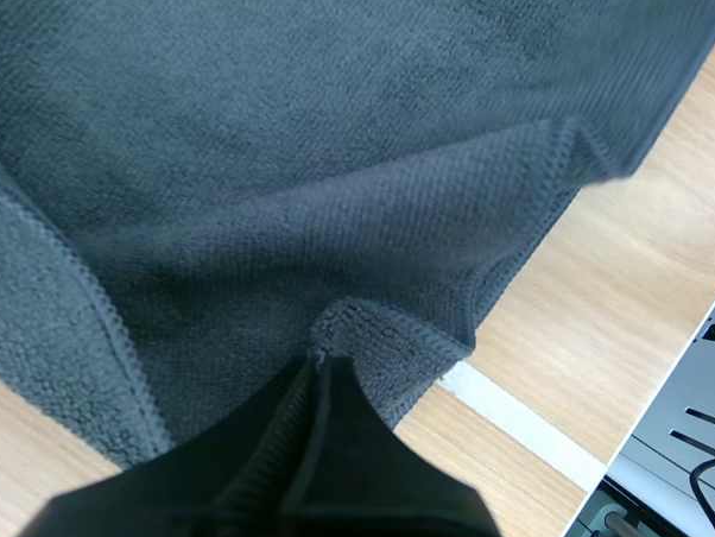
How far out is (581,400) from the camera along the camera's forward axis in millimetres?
167

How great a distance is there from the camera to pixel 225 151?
0.15 metres

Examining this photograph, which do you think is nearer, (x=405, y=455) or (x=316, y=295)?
(x=405, y=455)

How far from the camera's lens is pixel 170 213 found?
0.15m

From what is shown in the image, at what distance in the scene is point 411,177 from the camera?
5.28 inches

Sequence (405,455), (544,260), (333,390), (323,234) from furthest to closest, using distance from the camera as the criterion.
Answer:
(544,260) > (323,234) > (333,390) > (405,455)

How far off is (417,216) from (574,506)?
0.12 meters

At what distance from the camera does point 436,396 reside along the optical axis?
0.536 ft

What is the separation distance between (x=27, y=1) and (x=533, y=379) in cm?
21.0

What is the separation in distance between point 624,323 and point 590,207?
0.04 meters

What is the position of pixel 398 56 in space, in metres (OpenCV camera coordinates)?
(0.014, -0.073, 0.156)

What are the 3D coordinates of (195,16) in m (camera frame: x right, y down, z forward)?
(-0.054, -0.084, 0.151)

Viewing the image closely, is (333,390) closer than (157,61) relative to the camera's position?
Yes

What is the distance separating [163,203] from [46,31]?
0.217ft

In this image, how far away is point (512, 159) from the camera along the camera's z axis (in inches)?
5.31

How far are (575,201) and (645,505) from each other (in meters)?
0.71

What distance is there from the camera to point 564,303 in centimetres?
16.6

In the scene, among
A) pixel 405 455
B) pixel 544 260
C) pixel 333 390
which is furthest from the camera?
pixel 544 260

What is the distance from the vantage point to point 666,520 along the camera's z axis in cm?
63.1

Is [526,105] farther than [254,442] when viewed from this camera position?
Yes

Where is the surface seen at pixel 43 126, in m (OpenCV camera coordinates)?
(-0.102, -0.046, 0.150)

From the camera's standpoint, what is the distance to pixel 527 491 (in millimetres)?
165

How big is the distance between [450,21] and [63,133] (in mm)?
135
